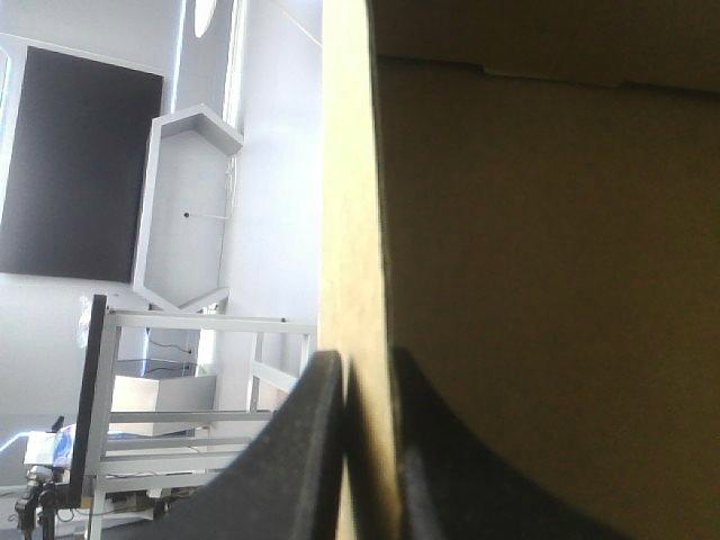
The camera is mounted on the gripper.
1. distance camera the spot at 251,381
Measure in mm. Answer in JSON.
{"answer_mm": 3605}
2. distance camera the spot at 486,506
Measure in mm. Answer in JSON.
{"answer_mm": 64}
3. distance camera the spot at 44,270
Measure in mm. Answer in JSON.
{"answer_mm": 4607}
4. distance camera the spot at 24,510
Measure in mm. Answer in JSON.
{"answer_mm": 2366}
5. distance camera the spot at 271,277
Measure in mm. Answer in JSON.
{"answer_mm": 3812}
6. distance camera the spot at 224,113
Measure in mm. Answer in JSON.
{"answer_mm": 5673}
